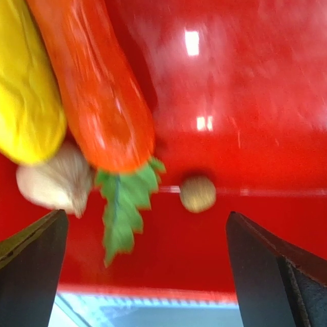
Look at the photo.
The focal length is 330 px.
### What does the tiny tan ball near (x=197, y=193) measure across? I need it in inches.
1.0 in

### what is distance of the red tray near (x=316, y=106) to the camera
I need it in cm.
17.6 cm

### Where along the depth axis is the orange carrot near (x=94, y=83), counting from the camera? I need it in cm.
14.4 cm

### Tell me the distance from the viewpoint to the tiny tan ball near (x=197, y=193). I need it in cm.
21.8 cm

